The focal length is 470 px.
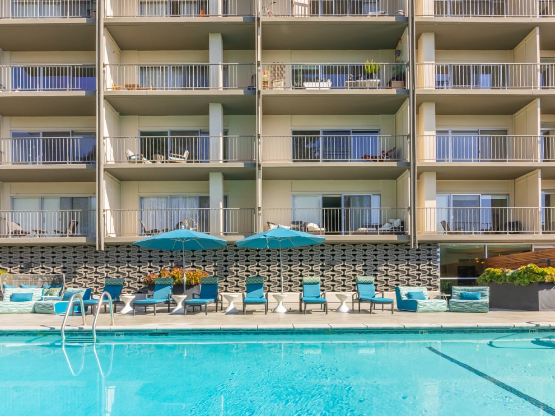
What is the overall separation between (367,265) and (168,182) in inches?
330

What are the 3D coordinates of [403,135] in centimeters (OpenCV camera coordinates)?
(461, -265, 1709)

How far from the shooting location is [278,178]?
18.5 m

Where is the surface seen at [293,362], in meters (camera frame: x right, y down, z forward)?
(0.27, 2.64, 7.96)

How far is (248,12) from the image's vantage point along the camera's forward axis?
1847 centimetres

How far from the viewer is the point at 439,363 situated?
786 centimetres

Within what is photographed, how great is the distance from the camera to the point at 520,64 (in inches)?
711

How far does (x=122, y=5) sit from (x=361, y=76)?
32.5 ft

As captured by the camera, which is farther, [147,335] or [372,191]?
[372,191]

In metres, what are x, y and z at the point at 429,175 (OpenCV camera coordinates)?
(5.74, -1.22, 17.58)

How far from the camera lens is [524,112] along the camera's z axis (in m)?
18.2

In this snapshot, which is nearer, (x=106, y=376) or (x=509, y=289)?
(x=106, y=376)

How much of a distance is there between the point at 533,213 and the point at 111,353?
1538 cm

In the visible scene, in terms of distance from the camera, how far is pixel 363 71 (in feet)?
61.4

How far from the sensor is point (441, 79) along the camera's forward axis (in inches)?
739

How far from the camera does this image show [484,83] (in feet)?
62.1

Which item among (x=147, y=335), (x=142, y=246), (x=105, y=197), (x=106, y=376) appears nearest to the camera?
(x=106, y=376)

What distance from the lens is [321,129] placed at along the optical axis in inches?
738

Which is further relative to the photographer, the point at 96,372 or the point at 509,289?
the point at 509,289

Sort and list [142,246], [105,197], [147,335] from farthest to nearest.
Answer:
[105,197], [142,246], [147,335]

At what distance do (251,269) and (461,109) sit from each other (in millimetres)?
10324

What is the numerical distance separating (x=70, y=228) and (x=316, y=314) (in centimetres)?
1008

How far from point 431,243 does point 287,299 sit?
18.7 feet
